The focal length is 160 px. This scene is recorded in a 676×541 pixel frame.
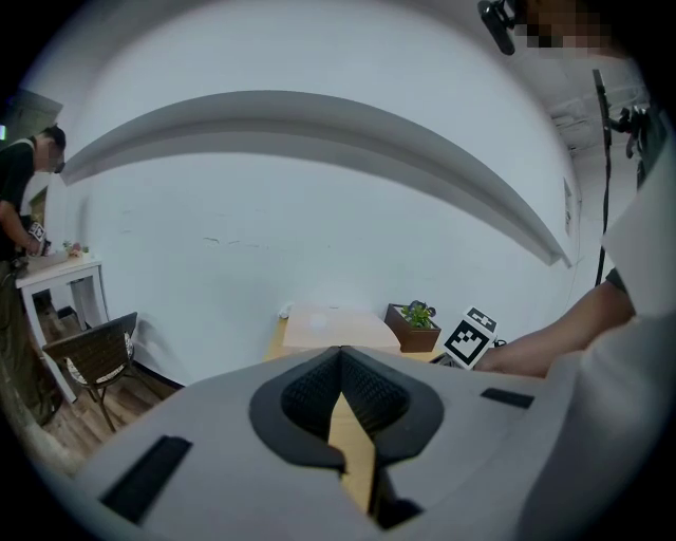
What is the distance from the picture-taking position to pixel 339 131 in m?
0.489

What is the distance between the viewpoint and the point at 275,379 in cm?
6.5

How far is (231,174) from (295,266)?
42.7 cm

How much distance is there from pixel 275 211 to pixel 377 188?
38.6 cm

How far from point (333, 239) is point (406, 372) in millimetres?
530

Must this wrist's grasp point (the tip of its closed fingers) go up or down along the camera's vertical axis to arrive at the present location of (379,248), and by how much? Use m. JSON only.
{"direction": "up", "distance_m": 0.136}

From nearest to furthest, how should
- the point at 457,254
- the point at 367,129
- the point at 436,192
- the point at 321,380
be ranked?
the point at 321,380
the point at 367,129
the point at 436,192
the point at 457,254

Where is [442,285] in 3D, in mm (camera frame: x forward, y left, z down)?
(670, -486, 74)

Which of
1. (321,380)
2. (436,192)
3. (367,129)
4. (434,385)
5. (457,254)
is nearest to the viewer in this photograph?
(434,385)

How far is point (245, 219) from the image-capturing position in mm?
517

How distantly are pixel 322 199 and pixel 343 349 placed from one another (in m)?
0.538

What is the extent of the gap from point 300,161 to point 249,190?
212 millimetres

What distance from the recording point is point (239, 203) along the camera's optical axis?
50.2 cm

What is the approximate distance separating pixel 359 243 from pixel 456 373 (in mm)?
547

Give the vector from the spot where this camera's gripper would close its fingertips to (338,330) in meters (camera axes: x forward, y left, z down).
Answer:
(0.341, 0.008, 0.123)

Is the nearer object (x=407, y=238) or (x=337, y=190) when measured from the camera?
(x=337, y=190)

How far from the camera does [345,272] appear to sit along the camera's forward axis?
23.68 inches

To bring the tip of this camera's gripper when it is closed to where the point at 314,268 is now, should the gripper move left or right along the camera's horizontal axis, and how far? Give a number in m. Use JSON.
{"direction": "left", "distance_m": 0.097}

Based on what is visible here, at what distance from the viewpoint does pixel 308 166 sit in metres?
0.508

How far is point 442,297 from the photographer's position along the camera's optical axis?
68.3cm

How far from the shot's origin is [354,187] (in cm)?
54.2

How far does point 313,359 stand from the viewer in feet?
0.291

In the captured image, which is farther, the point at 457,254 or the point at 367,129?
the point at 457,254

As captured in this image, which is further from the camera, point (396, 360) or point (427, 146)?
point (427, 146)

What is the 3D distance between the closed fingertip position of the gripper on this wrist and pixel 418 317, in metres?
0.476

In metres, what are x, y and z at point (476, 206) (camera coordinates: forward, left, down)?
(0.612, -0.686, -0.316)

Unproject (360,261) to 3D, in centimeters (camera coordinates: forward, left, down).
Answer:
(60.1, -8.5, -3.3)
